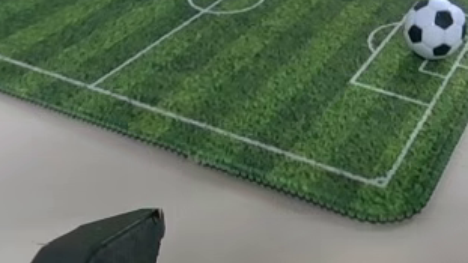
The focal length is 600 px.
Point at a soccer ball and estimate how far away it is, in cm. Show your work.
Position in the image: (435, 24)
Edge pixels: (413, 6), (457, 49)
Apparent size = sqrt((457 - 413)**2 + (49 - 6)**2) = 62 px
Physical size ~ 2.3 cm
Depth = focal length * physical size / apparent size = 600 * 2.3 / 62 = 22.3 cm
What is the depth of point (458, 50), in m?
0.231
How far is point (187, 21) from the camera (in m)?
0.239
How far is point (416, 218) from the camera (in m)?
0.161
